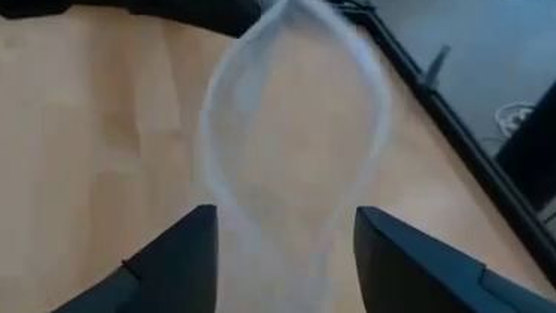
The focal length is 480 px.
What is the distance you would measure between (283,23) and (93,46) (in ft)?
1.242

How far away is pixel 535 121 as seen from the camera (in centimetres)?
99.7

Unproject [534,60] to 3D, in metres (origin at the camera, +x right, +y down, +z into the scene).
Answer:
(1.416, -0.536, 2.761)

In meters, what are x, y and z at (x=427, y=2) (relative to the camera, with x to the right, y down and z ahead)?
(0.900, -0.940, 2.974)

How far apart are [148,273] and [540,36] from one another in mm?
3444

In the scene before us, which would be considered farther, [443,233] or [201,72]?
[201,72]

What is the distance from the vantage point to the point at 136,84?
49.2cm

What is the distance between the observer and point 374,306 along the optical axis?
0.095 meters

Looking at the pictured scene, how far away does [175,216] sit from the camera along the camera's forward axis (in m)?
0.388

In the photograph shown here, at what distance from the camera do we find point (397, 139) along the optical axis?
54.0 centimetres

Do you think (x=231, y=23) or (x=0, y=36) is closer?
(x=231, y=23)

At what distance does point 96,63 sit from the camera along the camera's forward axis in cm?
49.8

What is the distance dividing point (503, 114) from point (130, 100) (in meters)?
2.121

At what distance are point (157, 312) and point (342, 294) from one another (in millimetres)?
336

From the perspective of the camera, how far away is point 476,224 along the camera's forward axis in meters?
0.474

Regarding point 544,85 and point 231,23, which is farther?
point 544,85

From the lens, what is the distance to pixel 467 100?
2270mm
